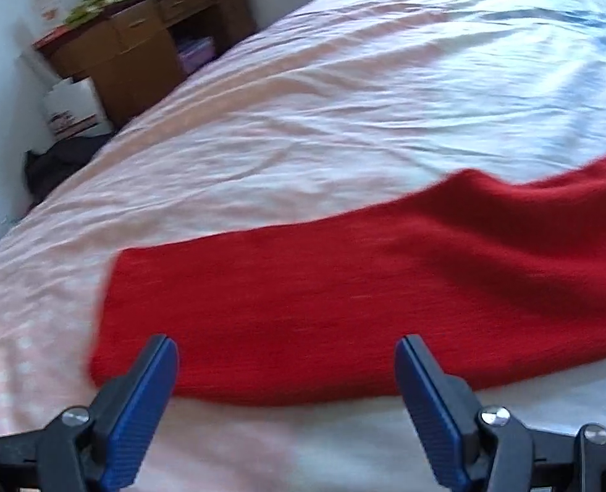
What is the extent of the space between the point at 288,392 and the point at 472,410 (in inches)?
3.10

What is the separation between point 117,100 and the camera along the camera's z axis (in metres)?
1.443

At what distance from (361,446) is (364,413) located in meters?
0.013

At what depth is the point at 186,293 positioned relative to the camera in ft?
0.590

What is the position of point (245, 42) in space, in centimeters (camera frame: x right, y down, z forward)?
(-10.4, -38.3, 63.4)

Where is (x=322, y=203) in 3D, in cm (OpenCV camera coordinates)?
(1.1, -2.5, 22.1)

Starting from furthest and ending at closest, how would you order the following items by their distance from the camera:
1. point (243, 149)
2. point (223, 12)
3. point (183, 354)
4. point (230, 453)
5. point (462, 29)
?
point (223, 12)
point (462, 29)
point (243, 149)
point (183, 354)
point (230, 453)

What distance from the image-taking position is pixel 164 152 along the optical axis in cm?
30.9

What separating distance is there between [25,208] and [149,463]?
6.030ft

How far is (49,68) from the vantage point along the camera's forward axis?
55.03 inches

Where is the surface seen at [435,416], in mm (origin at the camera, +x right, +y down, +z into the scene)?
(31, 40, 79)

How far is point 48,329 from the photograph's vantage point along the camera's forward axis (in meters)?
0.183

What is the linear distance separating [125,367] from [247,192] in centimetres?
13.2

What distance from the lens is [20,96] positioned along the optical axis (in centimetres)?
131.6

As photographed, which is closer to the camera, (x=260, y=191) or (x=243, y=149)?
(x=260, y=191)

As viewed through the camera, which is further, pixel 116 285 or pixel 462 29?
pixel 462 29

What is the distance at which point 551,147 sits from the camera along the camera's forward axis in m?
0.222

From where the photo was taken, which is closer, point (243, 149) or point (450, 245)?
point (450, 245)

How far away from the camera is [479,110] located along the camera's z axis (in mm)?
274

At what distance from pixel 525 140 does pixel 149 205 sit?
27.2cm

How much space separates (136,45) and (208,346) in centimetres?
159.5

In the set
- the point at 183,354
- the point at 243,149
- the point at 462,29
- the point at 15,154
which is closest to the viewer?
the point at 183,354

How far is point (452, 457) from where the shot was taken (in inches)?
2.63
